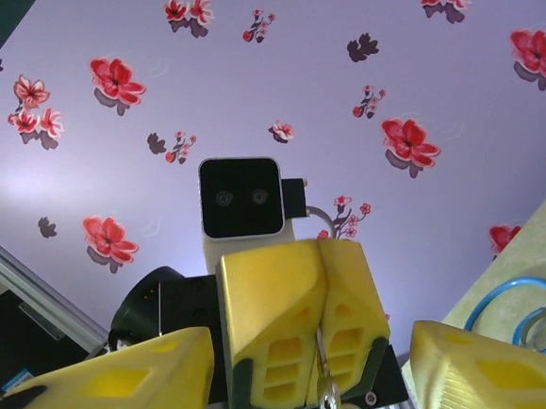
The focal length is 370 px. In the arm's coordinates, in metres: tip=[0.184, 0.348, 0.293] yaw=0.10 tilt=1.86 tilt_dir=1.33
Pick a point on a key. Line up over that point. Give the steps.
Key: pixel (325, 385)
Spot straight below the gripper: (311, 341)
Gap right in the image ≈ -0.013 m (measured in the arm's xy plane; from this camera angle, the point appears right of the landing spot)
Gap up in the image ≈ 0.020 m (measured in the arm's xy plane; from this camera angle, the point appears below the landing spot)
Image right, in the arm's axes = (cos(yaw), sin(yaw)) = (cos(0.10), sin(0.10)) = (0.995, 0.100)
Image up, in the arm's axes = (-sin(yaw), cos(yaw)) = (-0.100, 0.995)
Move = gap right × image right + gap up × image up = -0.013 × (0.995, 0.100) + 0.020 × (-0.100, 0.995) = (-0.015, 0.019) m
New position = tip + move = (0.184, 0.348) + (-0.015, 0.019) = (0.169, 0.367) m
Length of the move = √((-0.015)² + 0.019²) = 0.024 m
Lined up before moving (within 0.02 m)? 0.024 ≥ 0.02, so no
